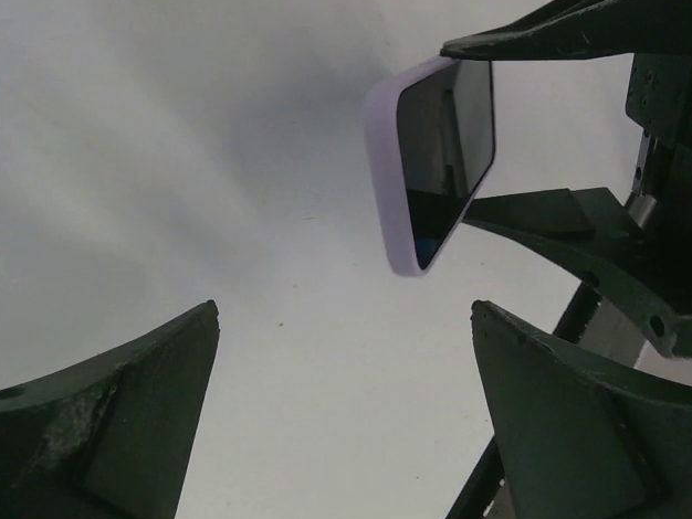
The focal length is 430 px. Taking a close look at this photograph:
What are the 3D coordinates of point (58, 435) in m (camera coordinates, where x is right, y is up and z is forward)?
(-0.048, -0.029, 0.071)

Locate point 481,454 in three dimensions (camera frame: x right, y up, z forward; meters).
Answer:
(0.112, -0.161, 0.351)

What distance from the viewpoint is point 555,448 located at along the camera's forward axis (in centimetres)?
9.0

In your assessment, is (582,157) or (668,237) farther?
(582,157)

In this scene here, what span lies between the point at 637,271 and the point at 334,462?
0.201 metres

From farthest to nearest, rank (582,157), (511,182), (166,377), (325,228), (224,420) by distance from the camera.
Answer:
(582,157)
(511,182)
(325,228)
(224,420)
(166,377)

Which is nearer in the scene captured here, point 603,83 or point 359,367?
point 359,367

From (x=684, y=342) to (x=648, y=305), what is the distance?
1.6cm

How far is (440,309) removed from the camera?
1.033 feet

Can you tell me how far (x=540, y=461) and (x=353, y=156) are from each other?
203mm

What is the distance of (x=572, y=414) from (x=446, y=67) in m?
0.145

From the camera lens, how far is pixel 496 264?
34.8cm

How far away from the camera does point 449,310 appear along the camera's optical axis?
320 millimetres

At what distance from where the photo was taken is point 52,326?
0.183m

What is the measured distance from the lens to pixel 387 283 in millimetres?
286

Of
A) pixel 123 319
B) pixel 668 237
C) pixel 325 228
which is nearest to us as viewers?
pixel 668 237

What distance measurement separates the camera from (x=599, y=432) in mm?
74

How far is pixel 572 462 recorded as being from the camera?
83 mm

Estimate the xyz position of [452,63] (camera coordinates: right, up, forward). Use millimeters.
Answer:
(46, 85, 185)

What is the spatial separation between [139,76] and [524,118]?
0.964ft

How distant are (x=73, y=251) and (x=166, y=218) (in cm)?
4.1

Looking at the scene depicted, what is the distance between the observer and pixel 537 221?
0.650 feet
